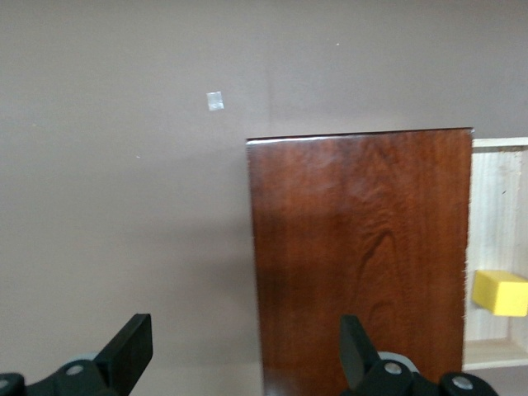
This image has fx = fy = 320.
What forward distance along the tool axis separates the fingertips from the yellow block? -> Approx. 10.6 inches.
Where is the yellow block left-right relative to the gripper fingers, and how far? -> Maybe 13.1 inches right.
